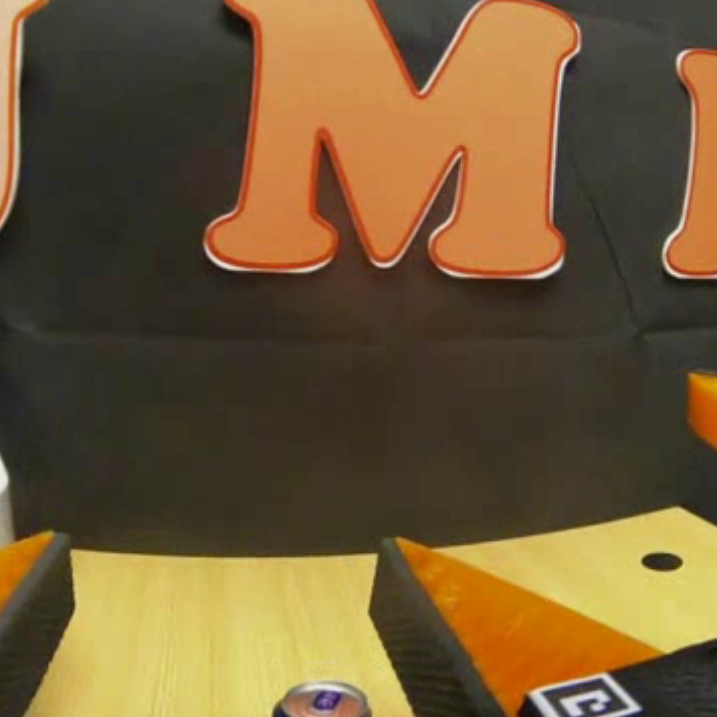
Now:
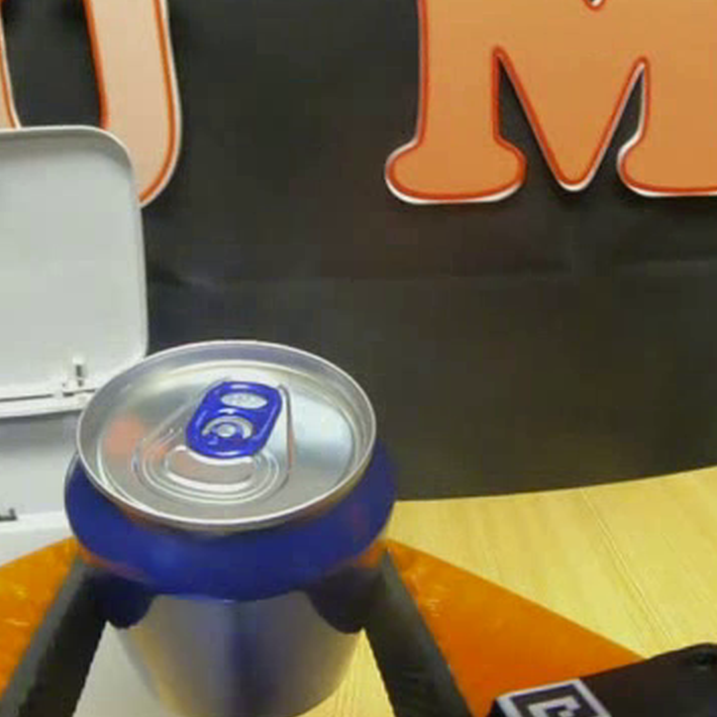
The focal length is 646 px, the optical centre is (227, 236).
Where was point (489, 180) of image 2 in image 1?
[302, 253]
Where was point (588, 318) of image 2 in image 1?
[391, 386]
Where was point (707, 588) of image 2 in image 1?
hidden
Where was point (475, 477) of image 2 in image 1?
[277, 535]
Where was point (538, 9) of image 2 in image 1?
[366, 95]
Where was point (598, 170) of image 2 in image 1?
[409, 250]
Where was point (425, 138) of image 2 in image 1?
[244, 209]
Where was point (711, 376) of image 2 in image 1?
[519, 447]
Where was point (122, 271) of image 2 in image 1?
out of view
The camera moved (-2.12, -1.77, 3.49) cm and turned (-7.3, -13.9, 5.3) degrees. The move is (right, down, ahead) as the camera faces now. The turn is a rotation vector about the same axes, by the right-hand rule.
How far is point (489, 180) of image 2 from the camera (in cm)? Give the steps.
Match in image 1: (302, 253)
Lens distortion: too large to triangulate
Depth by eye ≈ 53.3 cm
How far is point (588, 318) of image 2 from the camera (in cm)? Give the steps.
Match in image 1: (391, 386)
Lens distortion: too large to triangulate
Depth by eye ≈ 56.5 cm
